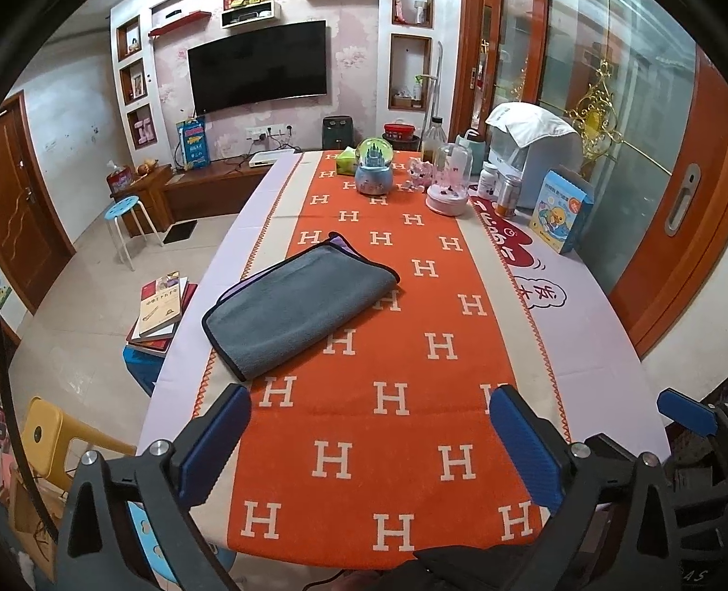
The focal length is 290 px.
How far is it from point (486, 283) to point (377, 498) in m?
0.41

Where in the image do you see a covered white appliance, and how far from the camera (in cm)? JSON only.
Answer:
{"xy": [535, 155], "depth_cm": 59.5}

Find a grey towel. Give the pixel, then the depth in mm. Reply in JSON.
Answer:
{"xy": [298, 309], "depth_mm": 446}

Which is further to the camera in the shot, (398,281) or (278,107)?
(278,107)

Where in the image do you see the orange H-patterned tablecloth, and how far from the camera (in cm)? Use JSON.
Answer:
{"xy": [393, 401], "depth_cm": 35.7}

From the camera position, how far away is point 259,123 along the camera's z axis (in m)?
1.95

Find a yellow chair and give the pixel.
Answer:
[52, 439]

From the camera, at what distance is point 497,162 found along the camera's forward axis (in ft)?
2.49

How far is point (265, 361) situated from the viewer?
14.59 inches

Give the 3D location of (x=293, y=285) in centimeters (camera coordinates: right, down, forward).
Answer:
(-12.1, -1.7, 48.7)

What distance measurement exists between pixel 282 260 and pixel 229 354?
0.783ft

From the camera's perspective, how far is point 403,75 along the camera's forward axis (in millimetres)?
1696

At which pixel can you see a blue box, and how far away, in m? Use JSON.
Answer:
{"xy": [563, 212], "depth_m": 0.549}

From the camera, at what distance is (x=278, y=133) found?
2.02m

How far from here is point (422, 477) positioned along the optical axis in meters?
0.29

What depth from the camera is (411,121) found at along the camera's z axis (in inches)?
74.97

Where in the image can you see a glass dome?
(448,184)

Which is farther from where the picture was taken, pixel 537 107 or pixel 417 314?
pixel 537 107

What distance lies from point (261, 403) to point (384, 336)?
20.1 cm

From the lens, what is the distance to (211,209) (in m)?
2.08

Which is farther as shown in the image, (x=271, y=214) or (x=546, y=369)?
(x=271, y=214)

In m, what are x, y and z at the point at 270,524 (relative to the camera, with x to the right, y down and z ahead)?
(-0.106, 0.255, 0.239)

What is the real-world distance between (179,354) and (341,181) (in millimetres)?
636
